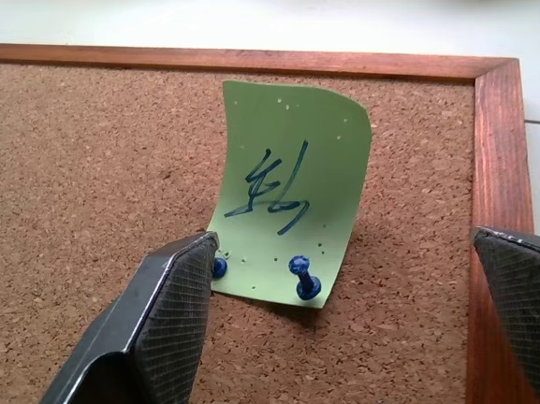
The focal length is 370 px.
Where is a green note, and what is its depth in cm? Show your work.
Pixel: (289, 217)
Edge pixels: (278, 302), (299, 85)
Span in the image = √((299 − 278)² + (302 − 85)²) = 218 px
Actual span ≈ 7.0 cm
Depth = focal length × actual span / span in the image = 370 × 7.0 / 218 = 11.9 cm
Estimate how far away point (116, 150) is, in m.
0.169
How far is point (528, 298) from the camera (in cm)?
7.7
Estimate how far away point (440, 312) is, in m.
0.105
